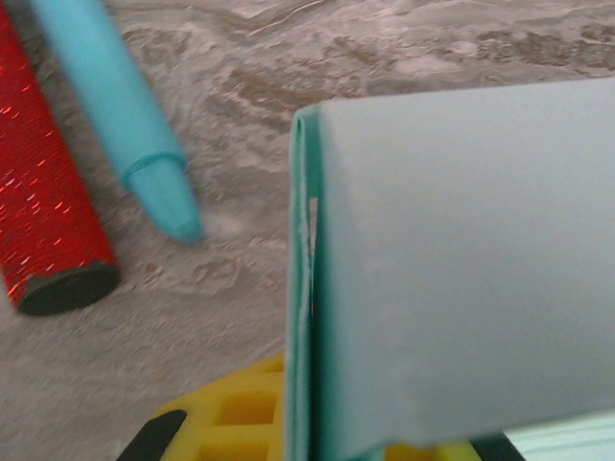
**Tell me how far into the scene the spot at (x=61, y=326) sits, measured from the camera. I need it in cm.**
16.4 cm

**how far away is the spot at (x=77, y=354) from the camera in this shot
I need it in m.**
0.160 m

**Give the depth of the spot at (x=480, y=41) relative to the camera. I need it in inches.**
9.3 in

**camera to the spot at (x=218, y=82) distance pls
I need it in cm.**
21.6 cm

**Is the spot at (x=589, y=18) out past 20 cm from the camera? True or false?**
true

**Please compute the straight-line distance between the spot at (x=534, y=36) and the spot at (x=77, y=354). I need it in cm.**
31.1 cm

